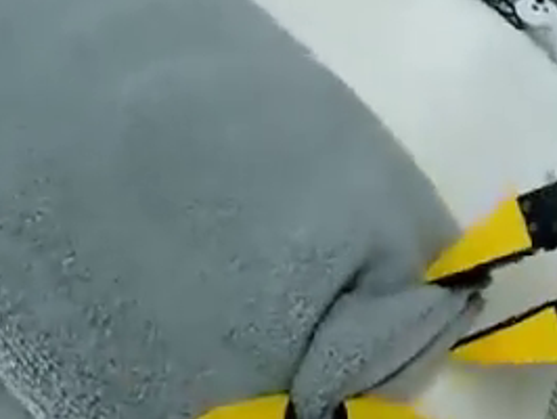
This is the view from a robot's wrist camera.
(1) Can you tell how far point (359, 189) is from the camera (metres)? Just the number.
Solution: 0.164
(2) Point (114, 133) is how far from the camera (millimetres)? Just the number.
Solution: 136
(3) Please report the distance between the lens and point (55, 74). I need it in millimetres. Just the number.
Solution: 139
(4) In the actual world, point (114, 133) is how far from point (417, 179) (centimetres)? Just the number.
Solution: 12.4
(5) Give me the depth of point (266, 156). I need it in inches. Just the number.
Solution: 6.2
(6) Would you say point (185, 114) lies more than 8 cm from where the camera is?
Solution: Yes.
